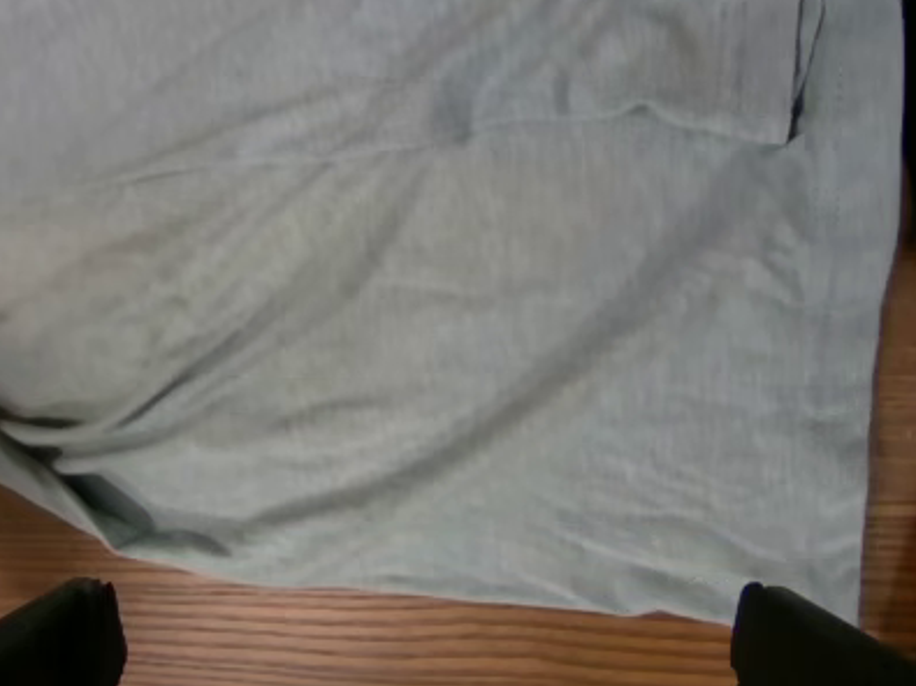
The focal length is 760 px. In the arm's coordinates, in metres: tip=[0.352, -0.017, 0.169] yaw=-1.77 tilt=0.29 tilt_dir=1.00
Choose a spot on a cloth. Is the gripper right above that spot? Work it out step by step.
Cloth: at (390, 214)
Where the gripper would land: (569, 283)
Gap right in the picture ≈ -0.065 m
Gap up in the picture ≈ 0.020 m
Picture right, in the arm's axes = (cos(yaw), sin(yaw)) = (cos(-1.77), sin(-1.77)) = (-0.198, -0.980)
Picture up, in the arm's axes = (-sin(yaw), cos(yaw)) = (0.980, -0.198)
Move = gap right × picture right + gap up × picture up = -0.065 × (-0.198, -0.980) + 0.020 × (0.980, -0.198) = (0.032, 0.060) m
Target = tip + move = (0.352, -0.017) + (0.032, 0.060) = (0.384, 0.043) m
Distance to move = √(0.032² + 0.060²) = 0.068 m
Lined up (within 0.02 m)? 0.068 ≥ 0.02, so no
